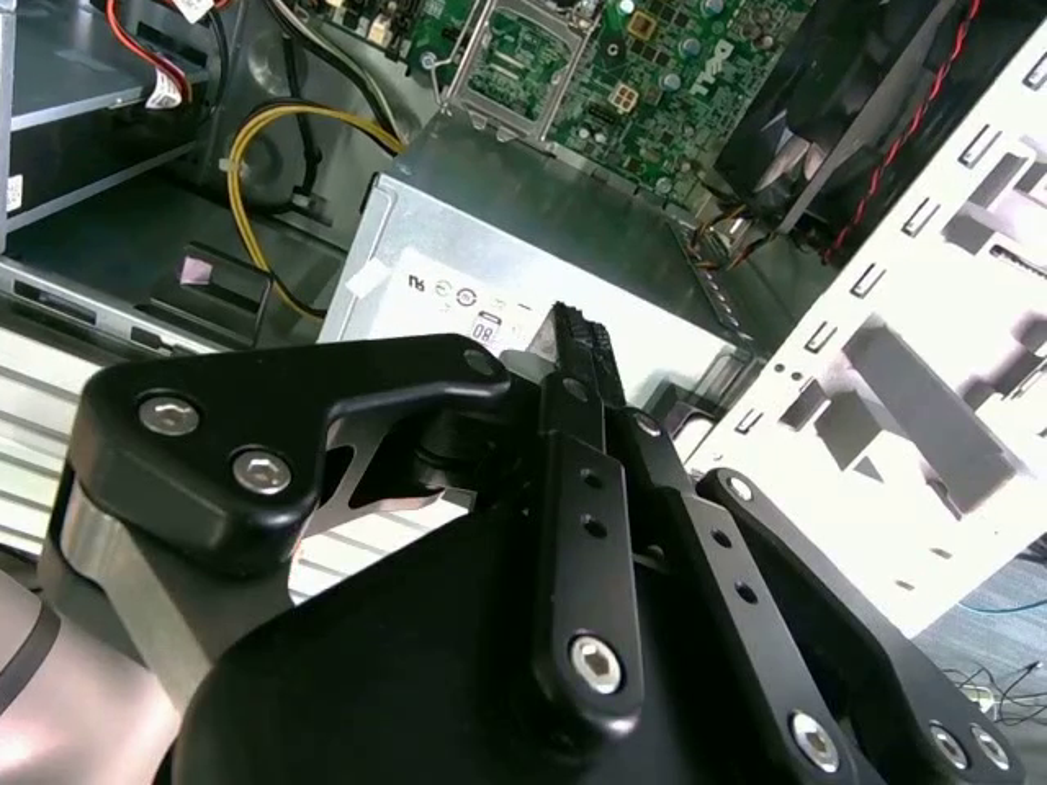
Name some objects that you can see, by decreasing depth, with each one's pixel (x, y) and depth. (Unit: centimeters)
green motherboard: [656, 90], 30.8 cm
yellow cable: [251, 130], 27.3 cm

